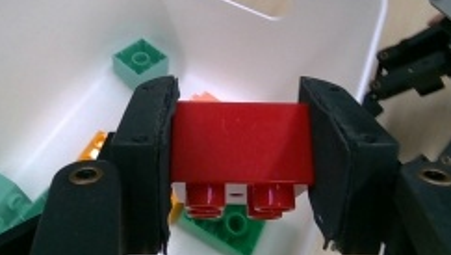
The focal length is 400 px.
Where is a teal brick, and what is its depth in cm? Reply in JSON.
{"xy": [140, 62], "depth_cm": 32.2}
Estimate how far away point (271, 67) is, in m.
0.291
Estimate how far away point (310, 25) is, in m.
0.249
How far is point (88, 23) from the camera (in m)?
0.284
